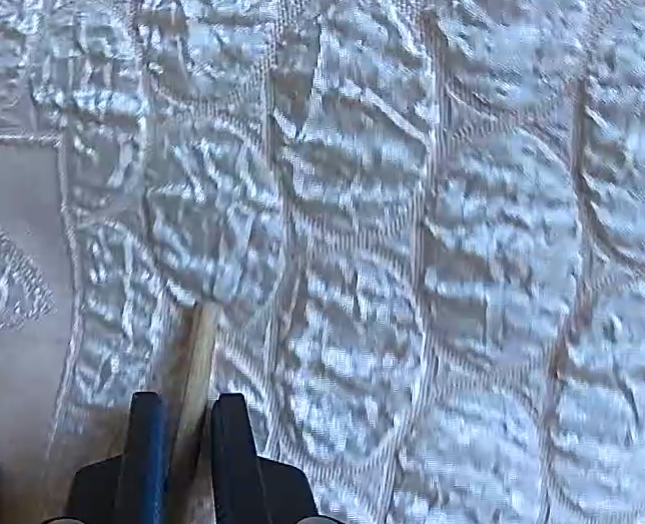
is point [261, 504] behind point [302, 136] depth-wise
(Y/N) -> N
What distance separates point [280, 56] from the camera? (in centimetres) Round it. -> 11 centimetres
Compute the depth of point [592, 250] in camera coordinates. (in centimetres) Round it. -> 10 centimetres
